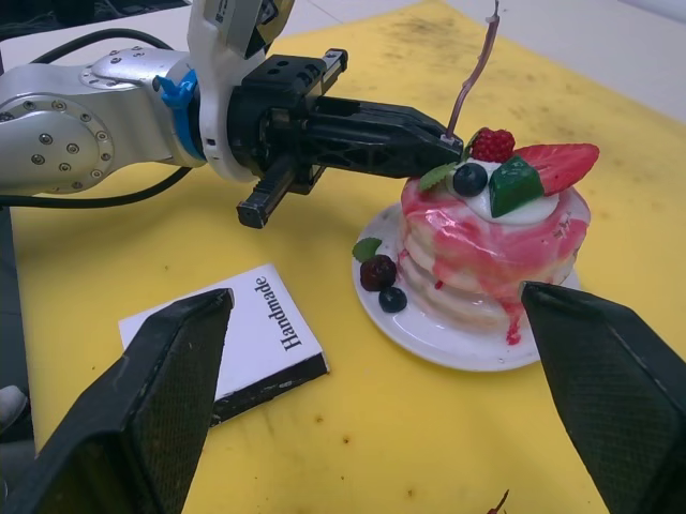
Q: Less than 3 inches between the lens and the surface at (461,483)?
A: No.
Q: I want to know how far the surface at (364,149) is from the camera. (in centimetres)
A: 18.7 centimetres.
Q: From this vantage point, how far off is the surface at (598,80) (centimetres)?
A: 43.1 centimetres.
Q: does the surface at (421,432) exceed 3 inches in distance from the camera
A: Yes.
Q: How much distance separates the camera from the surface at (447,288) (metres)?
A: 0.191 metres.
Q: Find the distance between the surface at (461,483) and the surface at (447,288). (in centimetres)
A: 8.3 centimetres.
